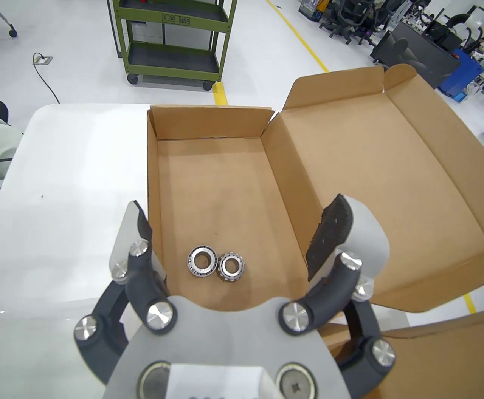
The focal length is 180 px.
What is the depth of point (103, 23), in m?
1.526
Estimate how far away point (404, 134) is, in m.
0.272
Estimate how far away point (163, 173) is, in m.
0.290
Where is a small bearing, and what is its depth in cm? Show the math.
Position in the image: (202, 249)
Edges: (187, 261), (217, 261)
Size in pixels = 217 − 187 = 30 px
Physical size ≈ 3.7 cm
Distance from the camera = focal length × physical size ÷ size in pixels = 180 × 3.7 ÷ 30 = 22.2 cm
